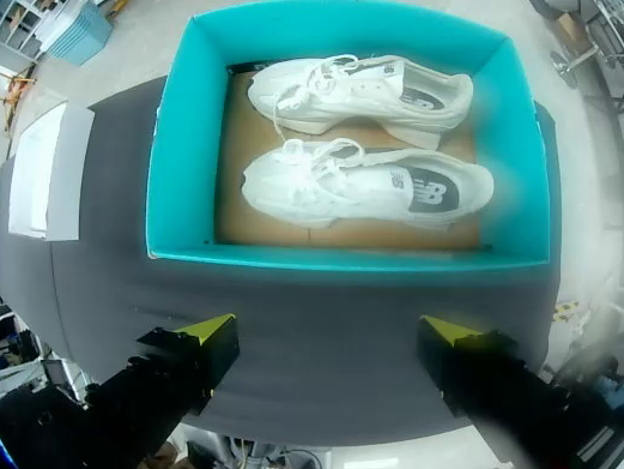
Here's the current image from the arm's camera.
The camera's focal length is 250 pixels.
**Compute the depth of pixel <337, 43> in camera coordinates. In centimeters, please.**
It's 26.3 centimeters away.

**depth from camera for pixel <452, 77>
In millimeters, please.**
Its depth is about 221 millimeters.

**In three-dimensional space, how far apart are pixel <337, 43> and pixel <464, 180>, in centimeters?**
24.0 centimeters or so.

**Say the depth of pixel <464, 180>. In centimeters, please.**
It's about 25.2 centimeters away.

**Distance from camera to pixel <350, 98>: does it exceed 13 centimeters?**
yes

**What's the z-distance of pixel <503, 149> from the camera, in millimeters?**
243 millimeters or so.

